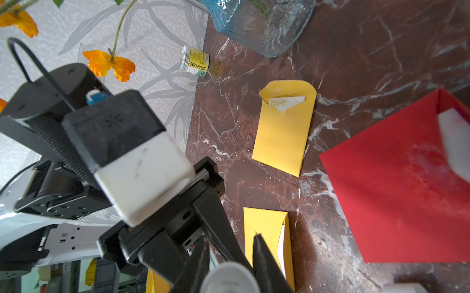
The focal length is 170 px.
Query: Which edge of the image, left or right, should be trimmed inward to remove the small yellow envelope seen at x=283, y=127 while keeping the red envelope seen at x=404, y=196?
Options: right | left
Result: left
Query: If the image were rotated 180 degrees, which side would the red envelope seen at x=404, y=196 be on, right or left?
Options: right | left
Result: left
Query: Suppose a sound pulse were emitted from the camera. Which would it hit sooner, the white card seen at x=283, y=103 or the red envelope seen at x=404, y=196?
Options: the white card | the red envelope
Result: the red envelope
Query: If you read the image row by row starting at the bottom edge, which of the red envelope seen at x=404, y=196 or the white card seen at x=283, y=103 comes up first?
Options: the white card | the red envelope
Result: the red envelope
